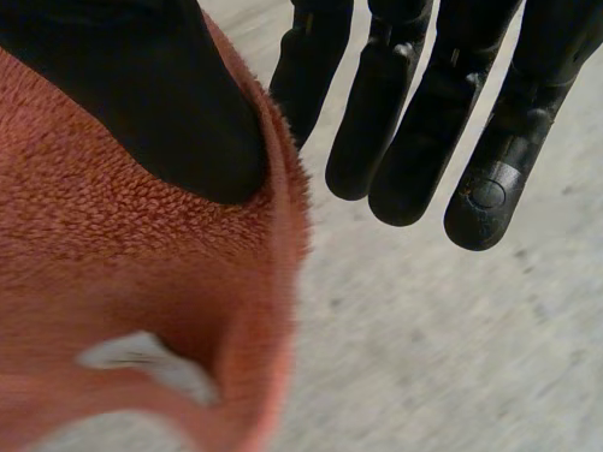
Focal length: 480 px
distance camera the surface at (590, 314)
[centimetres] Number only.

60.9

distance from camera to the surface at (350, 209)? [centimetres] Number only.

59.8

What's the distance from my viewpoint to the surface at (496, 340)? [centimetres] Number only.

58.0

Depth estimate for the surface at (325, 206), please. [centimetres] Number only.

59.4

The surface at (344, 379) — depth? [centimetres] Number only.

54.2

